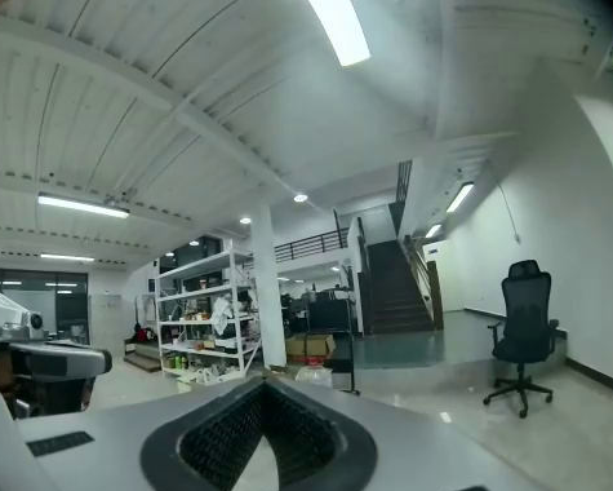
Between the surface at (89, 278) and the surface at (136, 365), the nearer to the camera turns out to be the surface at (136, 365).
Looking at the surface at (183, 193) and the surface at (145, 225), the camera sits closer to the surface at (183, 193).
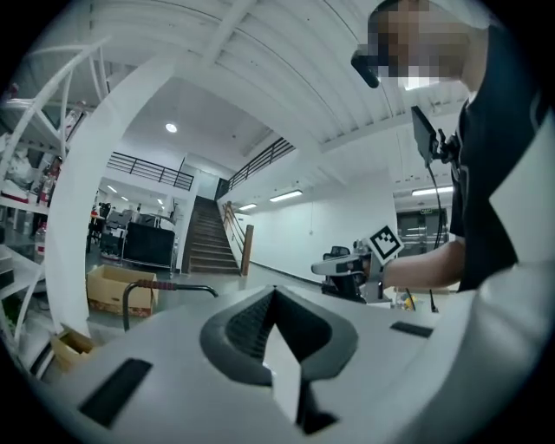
Between the surface at (294, 251) and the surface at (171, 192), the nearer to the camera turns out to be the surface at (294, 251).
Looking at the surface at (378, 118) and the surface at (186, 226), the camera sits closer to the surface at (378, 118).
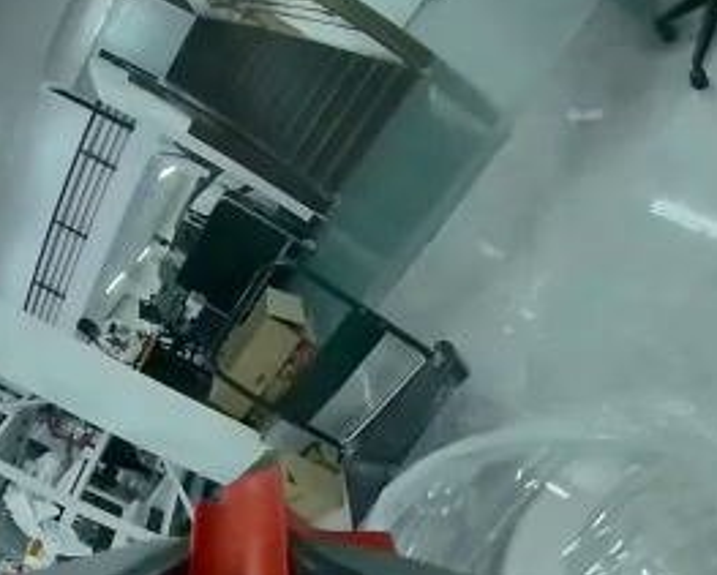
Between the surface at (301, 156) and the surface at (552, 268), the nearer to the camera turns out to be the surface at (552, 268).
Looking at the surface at (543, 336) and the surface at (25, 298), the camera sits closer to the surface at (543, 336).
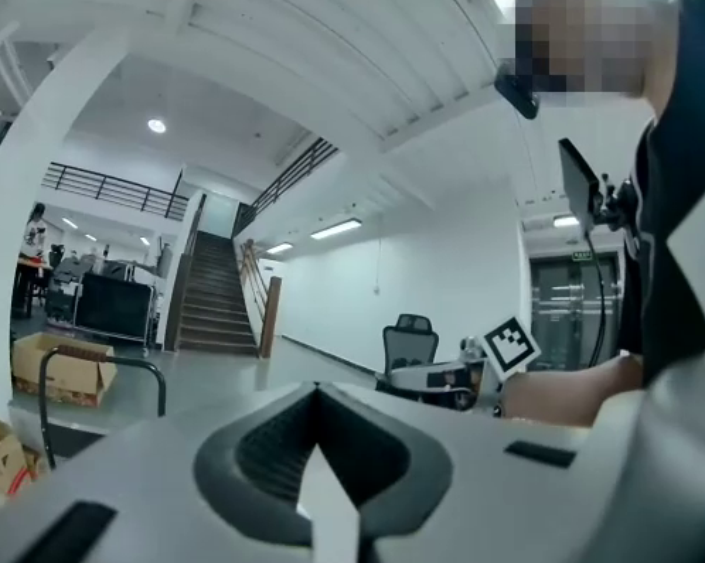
Between the surface at (207, 178) and the surface at (503, 215), the nearer to the camera turns out to be the surface at (503, 215).
Looking at the surface at (314, 321) and the surface at (367, 113), the camera sits closer to the surface at (367, 113).
